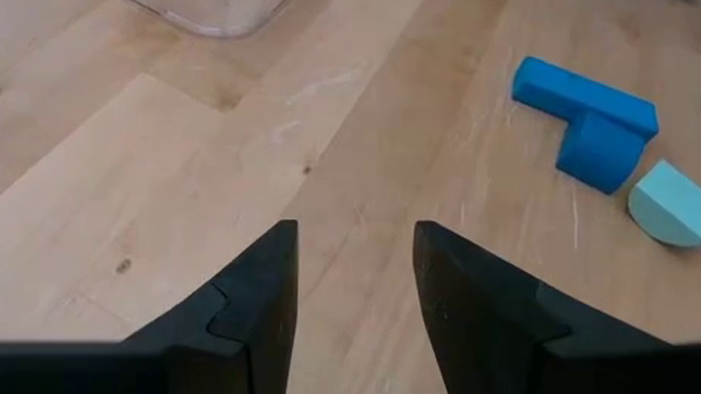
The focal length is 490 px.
To shift a zoomed-in viewing window from the teal block seen at (680, 214) over to the blue block seen at (549, 89), would the window move left or right?
left
Going sideways from the right border of the picture to the teal block seen at (680, 214), would the path cross the blue block seen at (549, 89)'s horizontal position?
no
